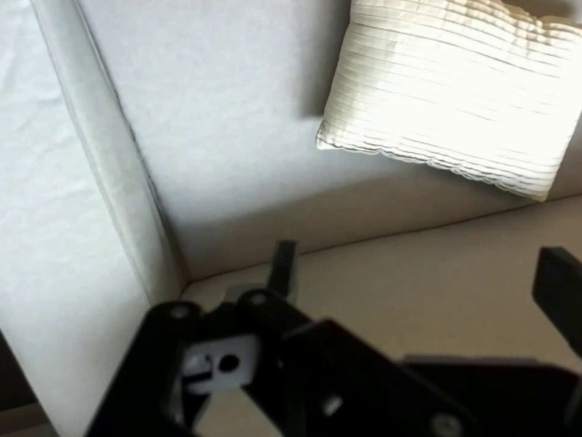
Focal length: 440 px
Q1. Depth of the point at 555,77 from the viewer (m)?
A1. 0.60 m

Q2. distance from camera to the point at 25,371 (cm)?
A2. 74 cm

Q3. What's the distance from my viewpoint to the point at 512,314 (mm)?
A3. 589 mm

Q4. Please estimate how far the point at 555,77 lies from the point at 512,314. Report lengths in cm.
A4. 34 cm

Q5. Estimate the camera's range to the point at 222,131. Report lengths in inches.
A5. 29 in

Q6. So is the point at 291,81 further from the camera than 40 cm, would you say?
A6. yep

